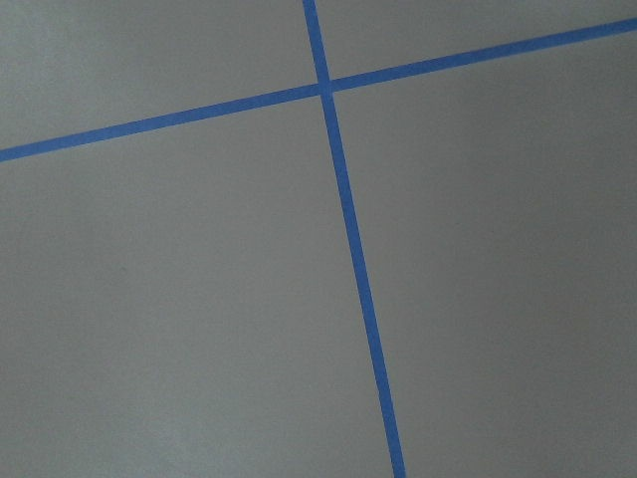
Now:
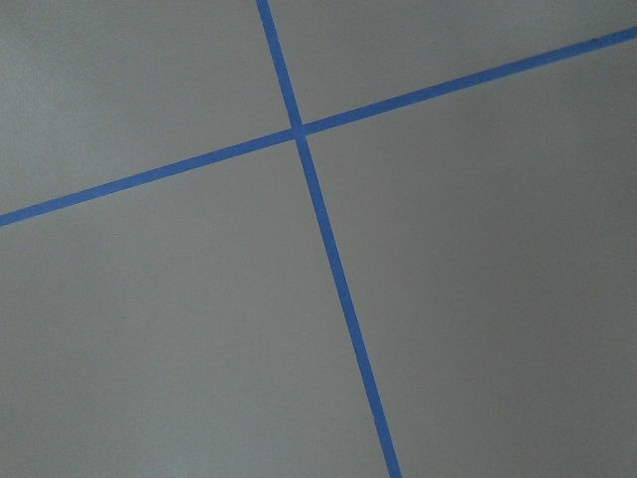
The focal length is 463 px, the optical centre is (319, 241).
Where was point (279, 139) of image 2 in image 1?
[303, 94]
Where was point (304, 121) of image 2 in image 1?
[331, 77]
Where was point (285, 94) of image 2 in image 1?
[313, 45]
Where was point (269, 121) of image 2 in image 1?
[294, 74]
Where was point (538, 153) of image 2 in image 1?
[576, 133]
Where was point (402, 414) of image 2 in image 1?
[407, 392]
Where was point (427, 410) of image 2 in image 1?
[433, 390]
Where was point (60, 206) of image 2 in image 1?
[63, 146]
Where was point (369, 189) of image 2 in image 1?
[395, 156]
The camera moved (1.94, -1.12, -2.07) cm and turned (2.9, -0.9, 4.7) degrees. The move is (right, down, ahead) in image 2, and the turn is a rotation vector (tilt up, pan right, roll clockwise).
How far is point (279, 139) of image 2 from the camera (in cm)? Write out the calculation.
Same point in image 1: (303, 94)
Lens distortion: small
Without the rotation = (303, 94) rotated by (-2.9, 0.9, -4.7) degrees = (300, 121)
Shift in x = 300 - 279 = 21 px
Pixels from centre = 300 - 319 = -19 px
Depth = (focal length * move right - pixels from centre * move ahead) / shift = (463 * 1.94 - (-19) * (-2.07)) / 21 = (898.22 - 39.33) / 21 = 858.89 / 21 = 40.9 cm
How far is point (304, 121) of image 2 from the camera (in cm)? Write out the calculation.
Same point in image 1: (331, 77)
Lens distortion: small
Without the rotation = (331, 77) rotated by (-2.9, 0.9, -4.7) degrees = (326, 102)
Shift in x = 326 - 304 = 22 px
Pixels from centre = 326 - 319 = 7 px
Depth = (focal length * move right - pixels from centre * move ahead) / shift = (463 * 1.94 - 7 * (-2.07)) / 22 = (898.22 - (-14.49)) / 22 = 912.71 / 22 = 41.5 cm
